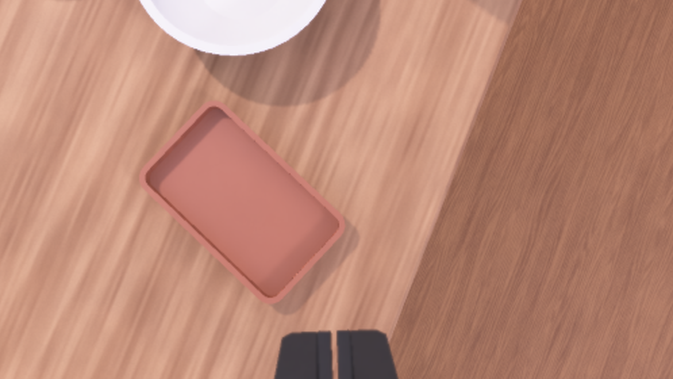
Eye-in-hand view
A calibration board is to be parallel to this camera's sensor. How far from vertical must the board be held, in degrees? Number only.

88

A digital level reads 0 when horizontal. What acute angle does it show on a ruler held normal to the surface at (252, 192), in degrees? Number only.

90

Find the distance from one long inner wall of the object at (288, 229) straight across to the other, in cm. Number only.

5

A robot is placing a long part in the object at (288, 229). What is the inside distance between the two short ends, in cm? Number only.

8

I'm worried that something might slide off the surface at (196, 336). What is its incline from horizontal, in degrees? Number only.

0

